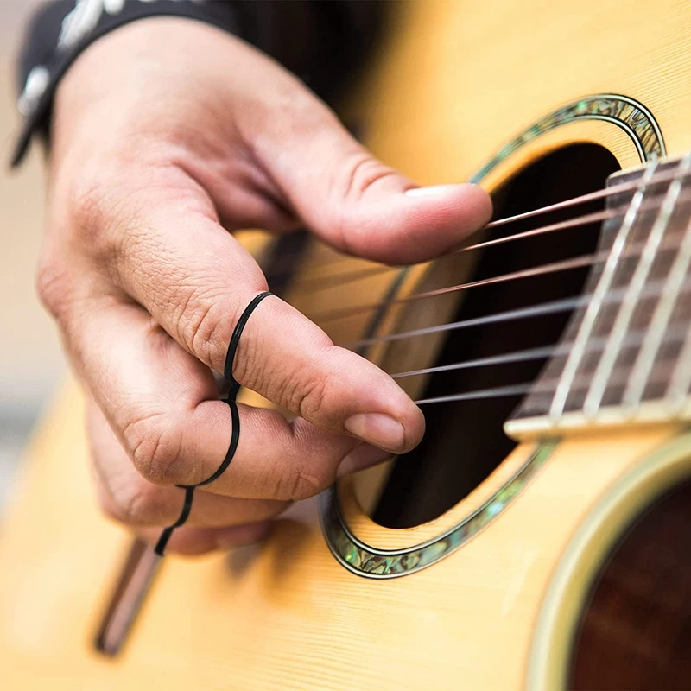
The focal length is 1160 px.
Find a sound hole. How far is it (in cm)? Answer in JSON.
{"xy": [481, 421], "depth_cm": 29.2}
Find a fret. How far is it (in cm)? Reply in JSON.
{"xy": [599, 300], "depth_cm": 21.7}
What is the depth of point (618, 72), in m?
0.252
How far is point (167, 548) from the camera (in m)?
0.291
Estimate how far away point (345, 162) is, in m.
0.271
